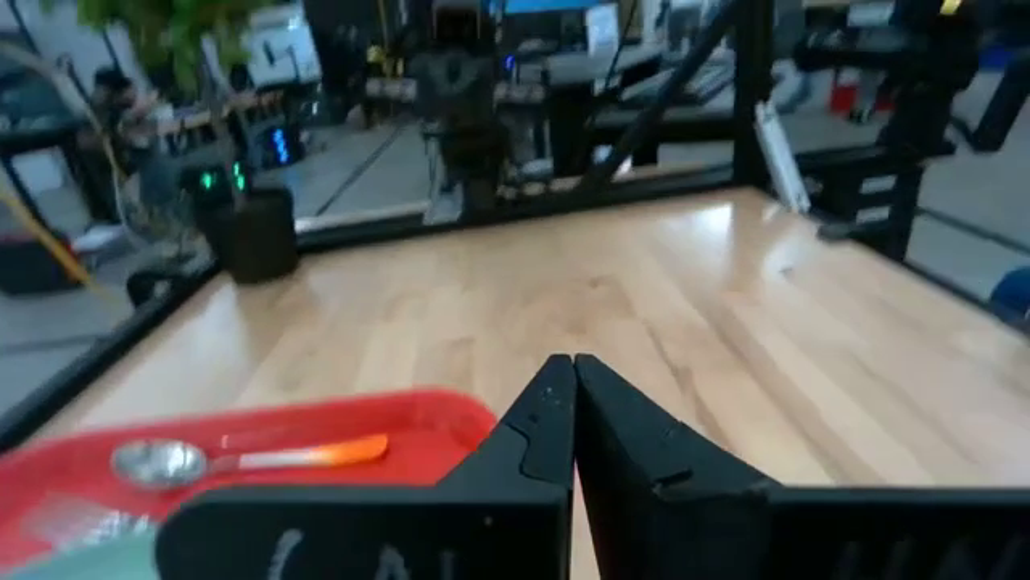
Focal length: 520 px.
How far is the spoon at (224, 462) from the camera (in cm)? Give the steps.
True span ≈ 16.4 cm
Endpoints: (111, 466), (374, 459)
Apparent span = sqrt((374 - 111)^2 + (466 - 459)^2) = 263 px
Depth = focal length * true span / apparent span = 520 * 16.4 / 263 = 32.4 cm
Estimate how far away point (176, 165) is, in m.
4.31
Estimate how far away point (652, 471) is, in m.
0.06
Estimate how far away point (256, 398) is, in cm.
41.0
